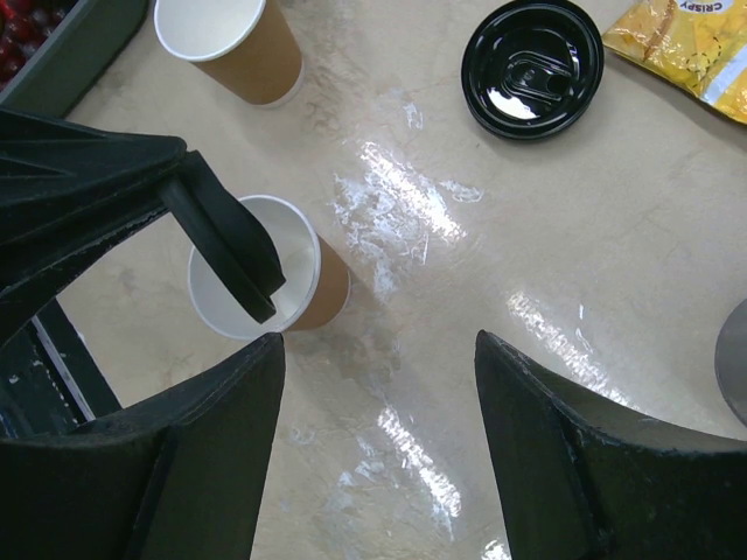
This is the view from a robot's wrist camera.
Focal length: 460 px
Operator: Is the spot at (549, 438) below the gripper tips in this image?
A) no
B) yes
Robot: B)
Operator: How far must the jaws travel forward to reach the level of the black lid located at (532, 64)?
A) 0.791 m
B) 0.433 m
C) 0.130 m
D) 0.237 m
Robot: D)
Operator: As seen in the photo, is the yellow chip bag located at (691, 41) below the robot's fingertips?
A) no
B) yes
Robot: A)
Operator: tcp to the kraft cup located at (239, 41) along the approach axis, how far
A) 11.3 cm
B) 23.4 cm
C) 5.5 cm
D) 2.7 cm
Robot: B)
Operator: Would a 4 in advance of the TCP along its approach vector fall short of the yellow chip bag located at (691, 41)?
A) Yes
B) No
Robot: A)
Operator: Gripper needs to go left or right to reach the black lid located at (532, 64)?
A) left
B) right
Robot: B)
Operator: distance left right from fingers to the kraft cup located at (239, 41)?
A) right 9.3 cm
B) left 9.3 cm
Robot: B)
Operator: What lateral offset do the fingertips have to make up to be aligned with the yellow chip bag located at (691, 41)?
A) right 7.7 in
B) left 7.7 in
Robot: A)
